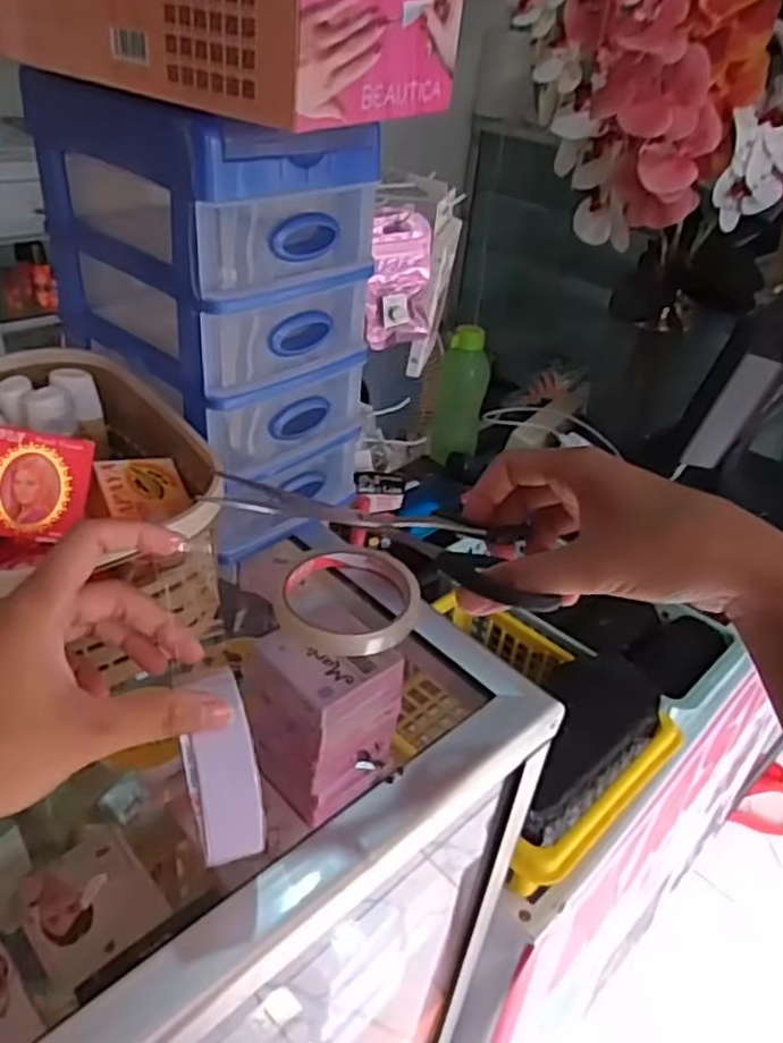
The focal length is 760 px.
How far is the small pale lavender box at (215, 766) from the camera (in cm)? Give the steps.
Edge pixels: (200, 667), (238, 860)
Physical span: about 8.0 cm
Span in pixels = sqrt((238 - 200)^2 + (860 - 667)^2) = 197 px
Depth = focal length * physical span / span in pixels = 760 * 8.0 / 197 = 30.9 cm
